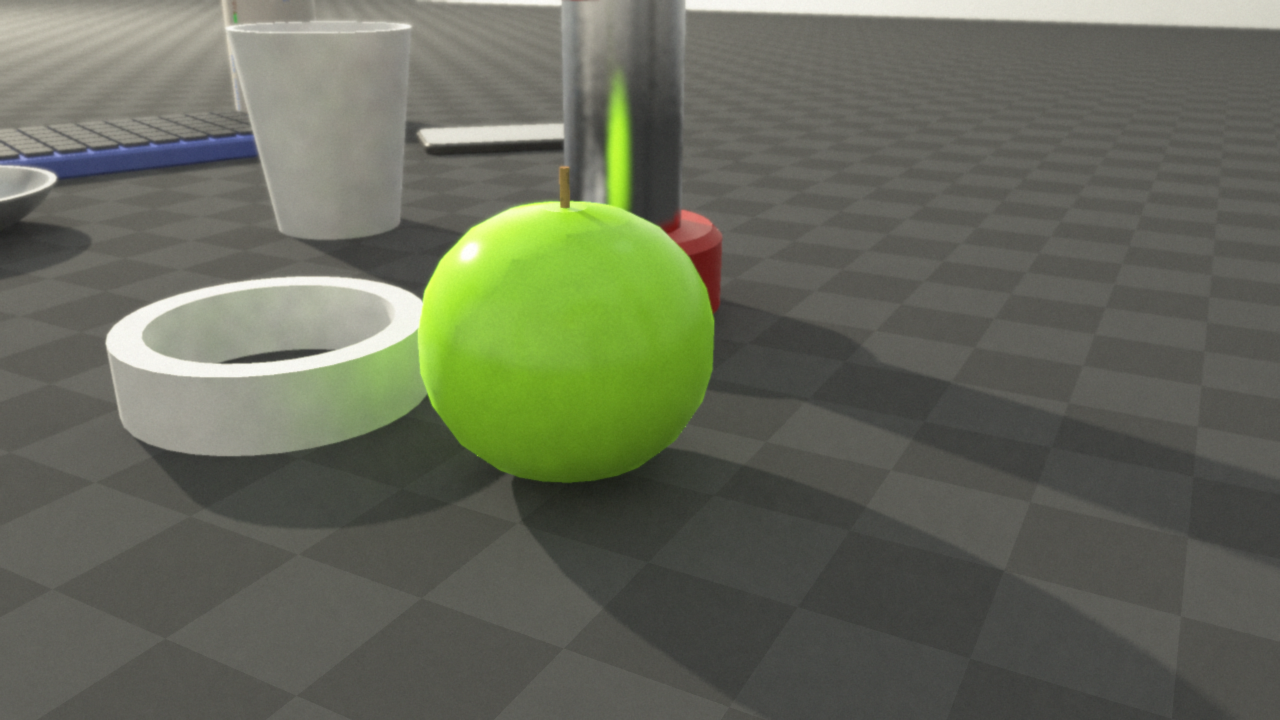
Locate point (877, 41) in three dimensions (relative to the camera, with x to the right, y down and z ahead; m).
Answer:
(0.399, -0.535, 1.745)

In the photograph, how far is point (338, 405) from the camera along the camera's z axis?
299 mm

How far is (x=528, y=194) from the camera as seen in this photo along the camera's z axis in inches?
24.21

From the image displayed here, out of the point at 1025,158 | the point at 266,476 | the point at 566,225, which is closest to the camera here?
the point at 566,225

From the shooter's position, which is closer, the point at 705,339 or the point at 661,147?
the point at 705,339

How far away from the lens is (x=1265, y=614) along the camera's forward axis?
22.6cm

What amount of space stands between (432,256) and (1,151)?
0.342 metres

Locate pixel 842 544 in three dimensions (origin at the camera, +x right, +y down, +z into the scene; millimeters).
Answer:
(49, 45, 251)

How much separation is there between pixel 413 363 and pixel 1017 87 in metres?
0.997

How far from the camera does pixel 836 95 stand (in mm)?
1063

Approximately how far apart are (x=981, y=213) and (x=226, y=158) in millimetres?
491

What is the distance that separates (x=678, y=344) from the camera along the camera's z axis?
0.825 ft

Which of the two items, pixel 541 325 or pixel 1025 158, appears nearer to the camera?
pixel 541 325

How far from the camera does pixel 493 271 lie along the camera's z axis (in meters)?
0.246

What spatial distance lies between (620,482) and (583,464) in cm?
2.7

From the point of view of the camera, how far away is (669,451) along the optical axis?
11.72 inches

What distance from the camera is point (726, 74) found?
4.080ft
